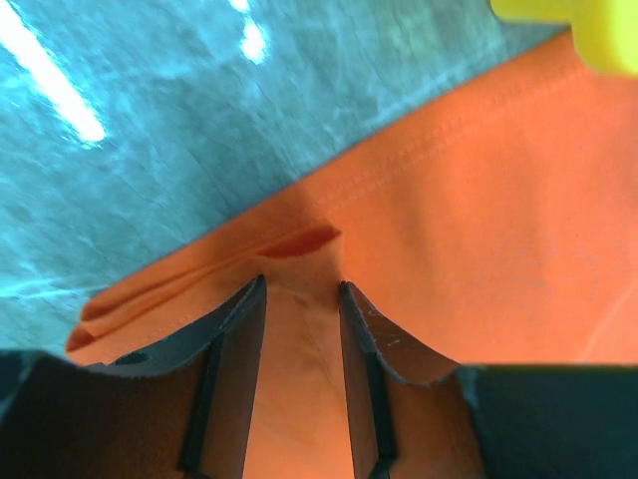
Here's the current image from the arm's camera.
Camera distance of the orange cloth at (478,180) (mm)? 165 millimetres
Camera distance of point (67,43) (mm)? 109 millimetres
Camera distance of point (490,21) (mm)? 139 millimetres
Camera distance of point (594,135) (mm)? 174 millimetres
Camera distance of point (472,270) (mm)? 186 millimetres
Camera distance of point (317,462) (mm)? 223 millimetres
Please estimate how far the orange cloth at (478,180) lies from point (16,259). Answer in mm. 177 millimetres
